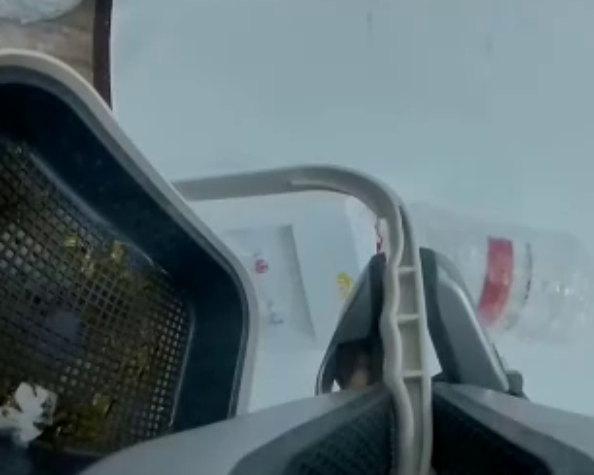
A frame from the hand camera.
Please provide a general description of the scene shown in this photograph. A gripper holds the pale handle of a dark basket with a mesh bottom above a white surface. Small yellowish and white pieces are visible inside the basket. A clear plastic bottle with a red band and a white object with small coloured markings lie on the surface.
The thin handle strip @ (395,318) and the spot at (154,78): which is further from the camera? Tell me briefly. That would be the spot at (154,78).
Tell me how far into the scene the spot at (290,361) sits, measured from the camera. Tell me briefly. Estimated at 555 millimeters.
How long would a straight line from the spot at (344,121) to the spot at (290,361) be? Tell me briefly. 504 millimeters or so.
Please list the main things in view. Gripper, basket with handle, clear plastic bottle, white object, white surface
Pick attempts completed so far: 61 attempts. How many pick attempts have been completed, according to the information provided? 61 attempts
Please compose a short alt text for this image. A gripper grasps the handle of a dark mesh basket above a white surface.
